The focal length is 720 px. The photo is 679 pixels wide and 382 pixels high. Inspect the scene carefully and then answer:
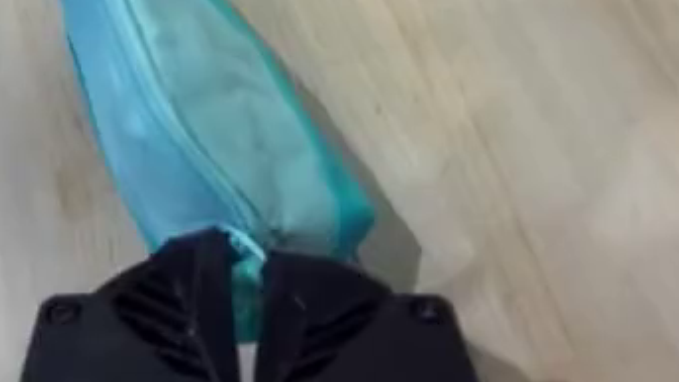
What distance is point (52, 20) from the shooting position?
0.41 meters

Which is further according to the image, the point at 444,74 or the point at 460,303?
the point at 444,74

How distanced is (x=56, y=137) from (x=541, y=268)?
25.5 cm

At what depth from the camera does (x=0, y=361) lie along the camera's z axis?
0.35 metres

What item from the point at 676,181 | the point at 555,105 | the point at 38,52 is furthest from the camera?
the point at 38,52

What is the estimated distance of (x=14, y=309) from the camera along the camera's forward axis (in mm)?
359

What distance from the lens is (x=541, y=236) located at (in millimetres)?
294

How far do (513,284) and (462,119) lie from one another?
72mm

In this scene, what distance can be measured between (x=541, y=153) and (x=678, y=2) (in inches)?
3.06

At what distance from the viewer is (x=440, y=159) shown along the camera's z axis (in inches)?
12.37

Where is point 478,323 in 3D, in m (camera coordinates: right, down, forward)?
(0.053, 0.052, 0.292)

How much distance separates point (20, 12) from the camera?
415 mm

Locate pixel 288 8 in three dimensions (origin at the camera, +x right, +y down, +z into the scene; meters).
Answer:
(-0.026, -0.090, 0.358)

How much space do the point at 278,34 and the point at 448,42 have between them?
0.08 metres

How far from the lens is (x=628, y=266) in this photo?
28.3 cm

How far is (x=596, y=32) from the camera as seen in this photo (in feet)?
1.02

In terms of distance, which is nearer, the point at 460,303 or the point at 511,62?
the point at 460,303

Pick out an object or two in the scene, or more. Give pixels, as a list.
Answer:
- blue fabric (200, 117)
